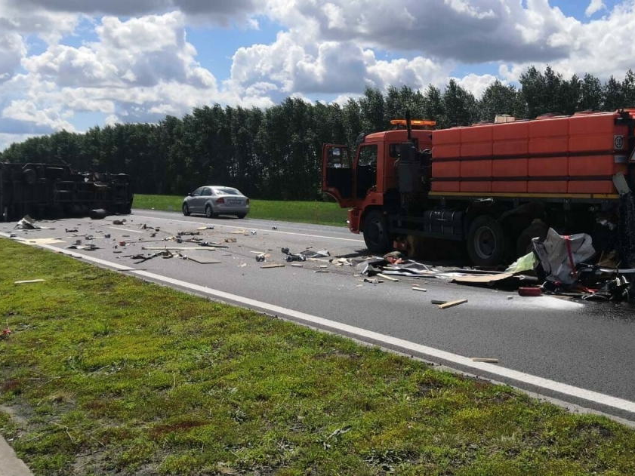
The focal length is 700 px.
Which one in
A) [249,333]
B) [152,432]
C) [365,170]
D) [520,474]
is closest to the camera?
[520,474]

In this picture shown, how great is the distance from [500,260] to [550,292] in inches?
105

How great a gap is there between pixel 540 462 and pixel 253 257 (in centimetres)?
1169

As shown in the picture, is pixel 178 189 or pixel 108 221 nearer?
pixel 108 221

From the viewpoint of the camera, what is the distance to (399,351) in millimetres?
6482

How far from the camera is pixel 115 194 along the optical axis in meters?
32.4

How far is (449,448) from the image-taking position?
12.9 feet

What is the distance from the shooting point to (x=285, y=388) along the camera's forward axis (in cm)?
512

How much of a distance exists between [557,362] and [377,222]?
32.7ft

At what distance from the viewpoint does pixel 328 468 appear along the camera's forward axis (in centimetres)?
376

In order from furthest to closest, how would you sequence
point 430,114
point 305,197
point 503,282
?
point 305,197 → point 430,114 → point 503,282

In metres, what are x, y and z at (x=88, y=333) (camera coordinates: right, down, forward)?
(-2.27, 0.95, 7.15)

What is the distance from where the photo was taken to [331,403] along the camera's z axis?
4.78 metres

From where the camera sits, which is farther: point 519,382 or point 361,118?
point 361,118

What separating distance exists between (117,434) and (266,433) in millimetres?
926

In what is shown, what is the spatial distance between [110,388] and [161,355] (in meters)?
0.90

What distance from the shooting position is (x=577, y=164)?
1108 centimetres

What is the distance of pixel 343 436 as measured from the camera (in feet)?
13.7

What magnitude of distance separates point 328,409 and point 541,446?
141 cm

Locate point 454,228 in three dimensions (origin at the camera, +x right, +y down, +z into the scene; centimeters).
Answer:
(269, -18, 1365)

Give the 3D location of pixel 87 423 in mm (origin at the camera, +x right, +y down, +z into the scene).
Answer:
(-1468, 1191, 4608)

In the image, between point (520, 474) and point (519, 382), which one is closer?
point (520, 474)

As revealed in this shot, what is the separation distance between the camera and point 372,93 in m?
53.6
